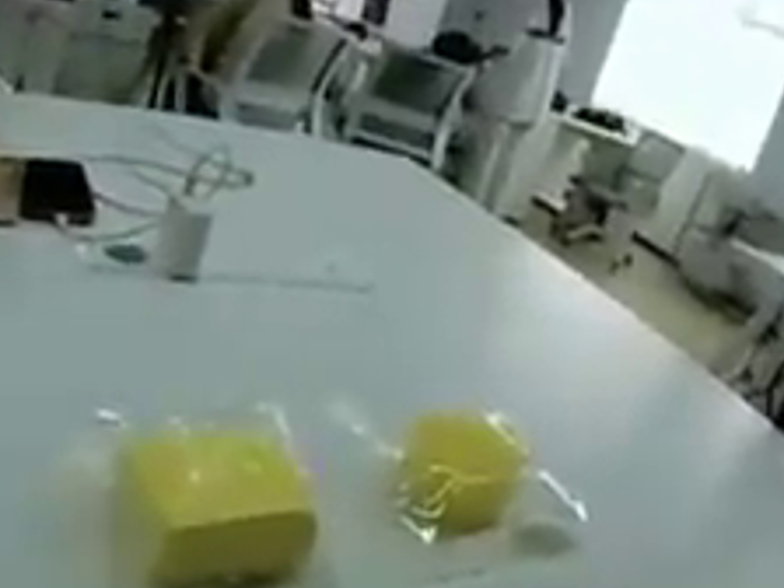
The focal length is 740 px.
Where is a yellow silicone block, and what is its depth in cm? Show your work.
Position in the image: (215, 505)
Endpoints: (120, 511), (313, 511)
Size in the image = 313 - 120 = 193 px
Real size: about 9.5 cm
Depth = focal length * real size / size in the image = 740 * 9.5 / 193 = 36.4 cm
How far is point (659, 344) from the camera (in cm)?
90.0
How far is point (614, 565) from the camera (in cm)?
45.4
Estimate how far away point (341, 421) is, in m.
0.518
